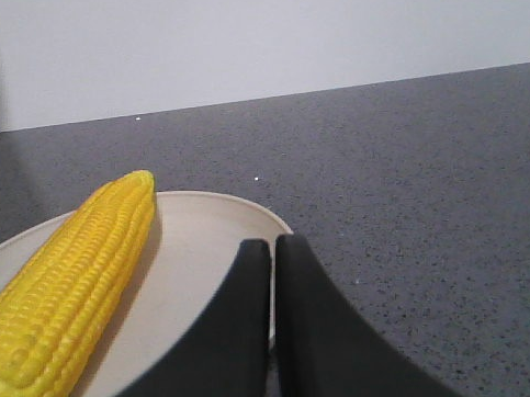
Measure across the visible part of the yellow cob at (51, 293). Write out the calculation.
True size ≈ 4.9 cm
Edge pixels: (21, 269), (101, 334)
Apparent size = sqrt((101 - 21)^2 + (334 - 269)^2) = 103 px
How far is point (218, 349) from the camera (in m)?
0.073
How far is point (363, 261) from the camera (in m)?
0.302
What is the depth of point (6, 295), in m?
0.244
